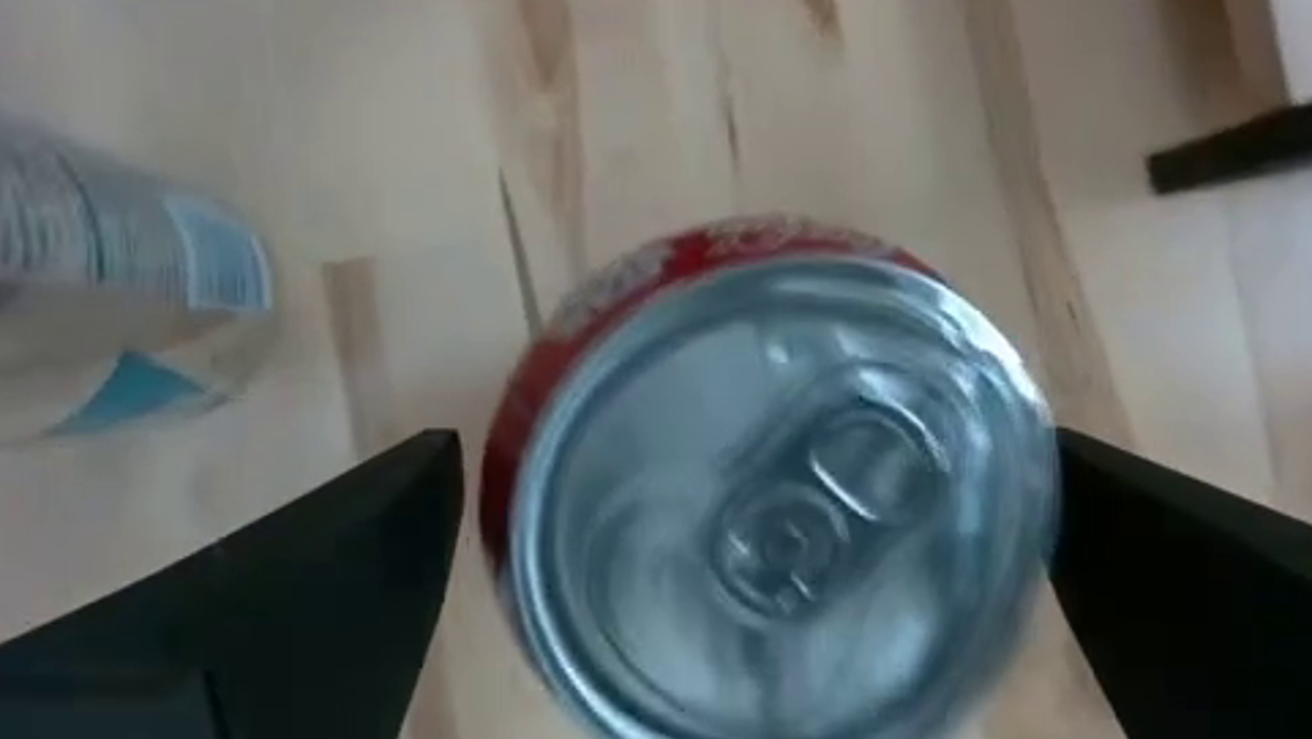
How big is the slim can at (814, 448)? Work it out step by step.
True size ≈ 5.6 cm
Endpoints: (581, 718), (953, 289)
Size in the image = √((953 − 581)² + (718 − 289)²) = 568 px
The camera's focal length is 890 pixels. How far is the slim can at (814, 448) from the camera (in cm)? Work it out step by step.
Depth = focal length × true size / size in the image = 890 × 5.6 / 568 = 8.8 cm
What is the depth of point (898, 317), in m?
0.09
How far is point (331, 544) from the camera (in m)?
0.07
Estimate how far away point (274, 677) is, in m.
0.07
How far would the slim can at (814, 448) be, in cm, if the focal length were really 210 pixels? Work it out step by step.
Depth = focal length × true size / size in the image = 210 × 5.6 / 568 = 2.1 cm
